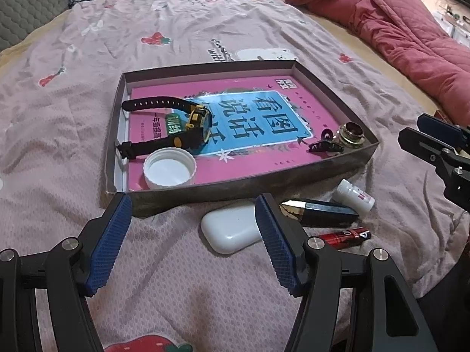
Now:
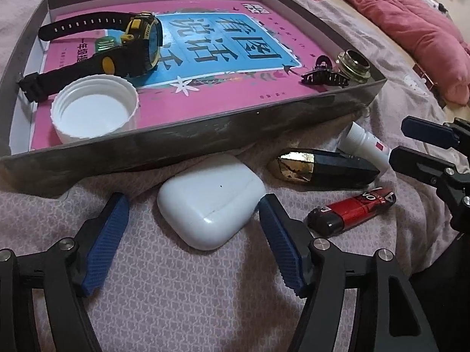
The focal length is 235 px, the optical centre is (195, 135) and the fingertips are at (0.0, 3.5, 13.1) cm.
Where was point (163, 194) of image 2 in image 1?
[204, 220]
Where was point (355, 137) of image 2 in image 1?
[342, 191]
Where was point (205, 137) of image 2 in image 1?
[235, 190]
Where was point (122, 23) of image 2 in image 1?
[184, 107]
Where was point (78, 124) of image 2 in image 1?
[159, 177]
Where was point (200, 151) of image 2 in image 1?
[230, 197]
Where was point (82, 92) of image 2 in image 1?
[160, 157]
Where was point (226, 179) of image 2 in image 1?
[244, 214]
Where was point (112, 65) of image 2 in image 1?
[180, 142]
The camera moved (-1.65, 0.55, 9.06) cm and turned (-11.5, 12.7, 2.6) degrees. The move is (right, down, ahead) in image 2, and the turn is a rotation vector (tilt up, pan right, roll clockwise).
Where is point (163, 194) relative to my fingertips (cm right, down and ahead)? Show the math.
Match in image 1: (204, 220)
Lens distortion: too large to triangulate
Depth ~ 11.1 cm
Right of the camera = (x - centre x) * depth / focal length = (163 - 195) * 11.1 / 235 = -1.5 cm
Down from the camera = (y - centre y) * depth / focal length = (194 - 135) * 11.1 / 235 = 2.8 cm
From the fingertips = (right, down, depth) - fingertips = (-1.5, 2.8, 11.1) - (0.0, 3.5, 13.1) = (-1.5, -0.7, -2.0) cm
Between the fingers? maybe
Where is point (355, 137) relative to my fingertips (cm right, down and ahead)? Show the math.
Match in image 1: (342, 191)
Lens distortion: large, but it mostly cancels out here
With the camera's turn undone = (342, 191) rotated by (11.5, -12.7, -2.6) degrees = (276, 135)
Parallax in x = 276 - 355 = -79 px
Pixels from centre = 276 - 195 = 81 px
Depth = (focal length * move right - pixels from centre * move ahead) / parallax = (235 * (-1.65) - 81 * 9.06) / (-79) = (-387.75 - 733.86) / (-79) = -1121.61 / (-79) = 14.2 cm
Right of the camera ~ 11.7 cm
Down from the camera ~ 0.2 cm
From the fingertips = (right, down, depth) - fingertips = (11.7, 0.2, 14.2) - (0.0, 3.5, 13.1) = (11.7, -3.3, 1.1) cm
Between the fingers? no
